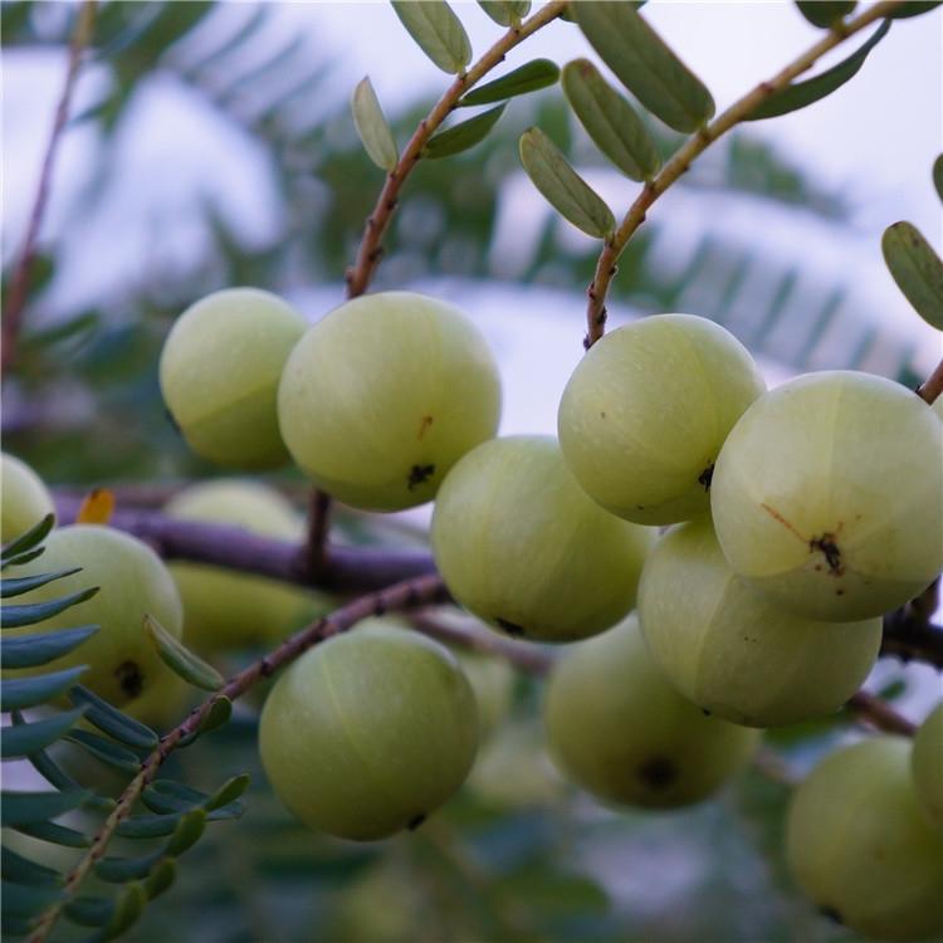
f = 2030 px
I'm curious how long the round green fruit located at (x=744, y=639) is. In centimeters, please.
Approx. 2.5 cm
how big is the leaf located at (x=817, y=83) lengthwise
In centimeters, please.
Approx. 1.7 cm
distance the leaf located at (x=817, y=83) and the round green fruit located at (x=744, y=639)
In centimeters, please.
Approx. 5.8 cm
